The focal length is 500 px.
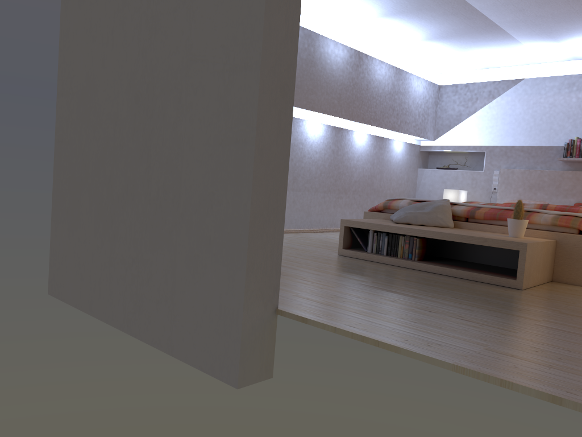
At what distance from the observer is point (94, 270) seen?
10.00 feet

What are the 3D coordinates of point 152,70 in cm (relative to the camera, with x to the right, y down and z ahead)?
(-72, -77, 262)

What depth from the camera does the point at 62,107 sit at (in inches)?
132

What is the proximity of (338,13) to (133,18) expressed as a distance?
3.09 m

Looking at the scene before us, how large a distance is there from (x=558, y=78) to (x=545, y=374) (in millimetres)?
5893

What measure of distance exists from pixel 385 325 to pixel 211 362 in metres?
0.80

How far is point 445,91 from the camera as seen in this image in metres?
7.50

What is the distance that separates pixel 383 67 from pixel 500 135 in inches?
76.5

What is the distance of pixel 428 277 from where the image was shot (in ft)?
11.4

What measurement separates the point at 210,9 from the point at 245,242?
1.08 metres

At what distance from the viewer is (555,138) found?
648 cm

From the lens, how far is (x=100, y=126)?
299 centimetres

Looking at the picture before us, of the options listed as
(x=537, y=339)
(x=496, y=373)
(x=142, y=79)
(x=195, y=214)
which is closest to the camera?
(x=496, y=373)

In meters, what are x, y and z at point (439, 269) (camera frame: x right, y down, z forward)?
(1.07, 0.37, 3.63)

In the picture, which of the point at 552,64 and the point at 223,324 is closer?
the point at 223,324

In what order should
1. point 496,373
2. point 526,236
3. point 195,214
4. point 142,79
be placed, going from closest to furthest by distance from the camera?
1. point 496,373
2. point 195,214
3. point 142,79
4. point 526,236

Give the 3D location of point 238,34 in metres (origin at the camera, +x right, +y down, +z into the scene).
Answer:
(-0.23, -0.79, 2.16)

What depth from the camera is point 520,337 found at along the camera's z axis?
6.93 feet

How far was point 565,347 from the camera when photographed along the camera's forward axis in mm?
2018

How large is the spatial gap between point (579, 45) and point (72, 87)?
5.41m

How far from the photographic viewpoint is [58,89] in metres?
3.39

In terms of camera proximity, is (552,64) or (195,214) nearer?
(195,214)

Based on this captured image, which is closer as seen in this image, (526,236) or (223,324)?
(223,324)
